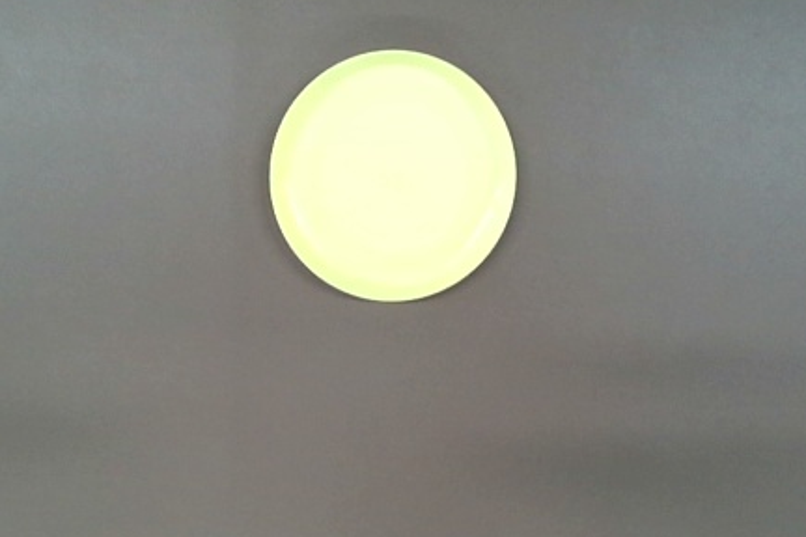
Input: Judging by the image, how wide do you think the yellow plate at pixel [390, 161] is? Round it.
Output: 7 inches.
